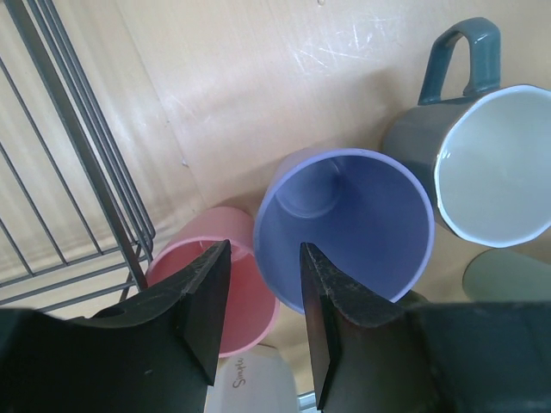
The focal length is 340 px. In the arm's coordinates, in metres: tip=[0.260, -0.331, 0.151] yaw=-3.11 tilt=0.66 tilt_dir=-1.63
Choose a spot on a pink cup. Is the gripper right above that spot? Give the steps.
Pink cup: pixel (251, 307)
Where the gripper would land: (260, 193)
Error right in the image ≈ -0.008 m
Error up in the image ≈ -0.062 m
Image right, in the arm's axes = (cos(yaw), sin(yaw)) = (cos(-3.11), sin(-3.11)) = (-1.000, -0.032)
Image up, in the arm's axes = (-sin(yaw), cos(yaw)) = (0.032, -1.000)
Move = error right × image right + error up × image up = -0.008 × (-1.000, -0.032) + (-0.062) × (0.032, -1.000) = (0.006, 0.062) m
Goal = tip + move = (0.260, -0.331) + (0.006, 0.062) = (0.266, -0.269) m
Distance to move = √(0.006² + 0.062²) = 0.062 m
Lined up (within 0.02 m)? 0.062 ≥ 0.02, so no
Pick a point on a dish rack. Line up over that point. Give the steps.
Dish rack: pixel (79, 99)
Where the gripper would land: (260, 193)
Error right in the image ≈ -0.132 m
Error up in the image ≈ 0.075 m
Image right, in the arm's axes = (cos(yaw), sin(yaw)) = (cos(-3.11), sin(-3.11)) = (-1.000, -0.032)
Image up, in the arm's axes = (-sin(yaw), cos(yaw)) = (0.032, -1.000)
Move = error right × image right + error up × image up = -0.132 × (-1.000, -0.032) + 0.075 × (0.032, -1.000) = (0.134, -0.071) m
Goal = tip + move = (0.260, -0.331) + (0.134, -0.071) = (0.394, -0.402) m
Distance to move = √(0.134² + (-0.071)²) = 0.152 m
Lined up before the move (within 0.02 m)? 0.152 ≥ 0.02, so no
